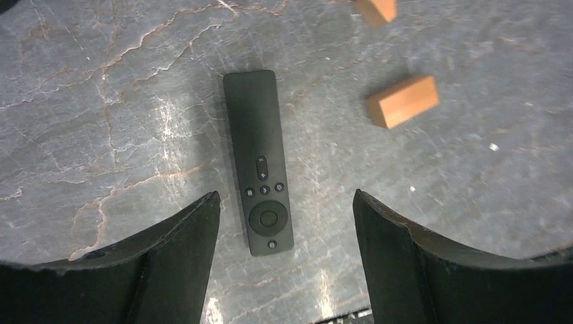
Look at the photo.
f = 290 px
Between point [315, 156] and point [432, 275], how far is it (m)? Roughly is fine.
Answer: 0.18 m
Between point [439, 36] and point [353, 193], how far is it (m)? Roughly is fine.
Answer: 0.16 m
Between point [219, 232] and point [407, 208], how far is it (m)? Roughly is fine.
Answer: 0.18 m
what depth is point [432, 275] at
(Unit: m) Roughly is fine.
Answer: Looks like 0.07 m.
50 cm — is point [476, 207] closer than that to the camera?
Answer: Yes
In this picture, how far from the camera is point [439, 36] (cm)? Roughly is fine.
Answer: Depth: 25 cm.
